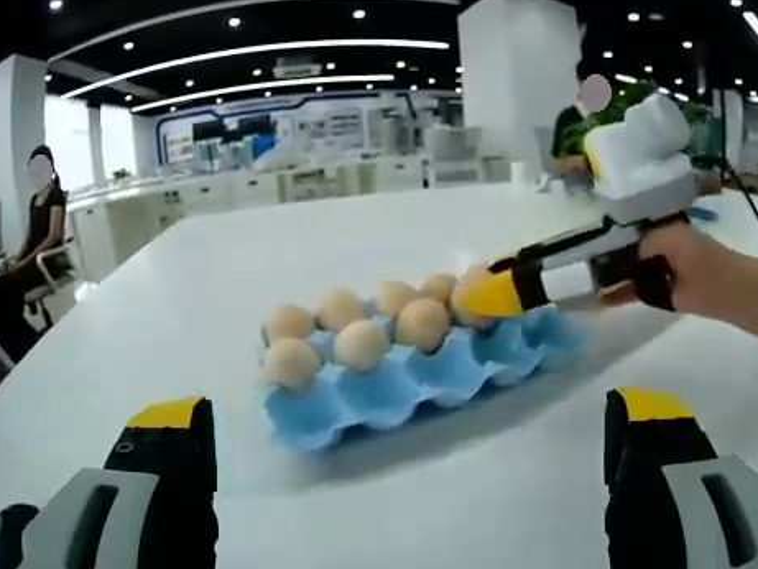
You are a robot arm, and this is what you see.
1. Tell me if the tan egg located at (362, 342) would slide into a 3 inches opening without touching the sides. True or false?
true
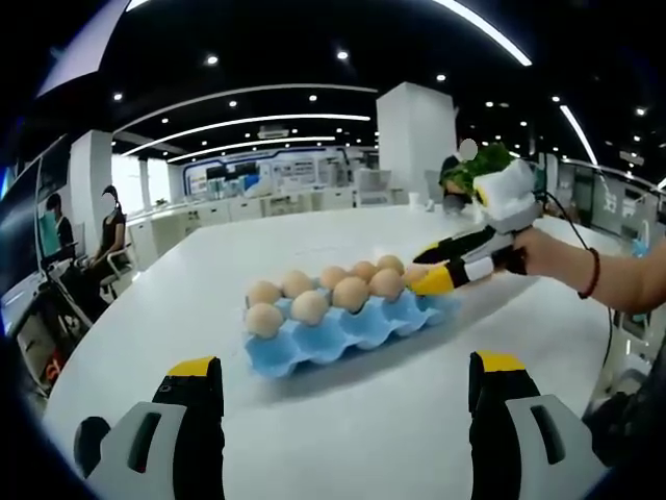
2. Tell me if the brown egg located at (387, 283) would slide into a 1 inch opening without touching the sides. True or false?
false
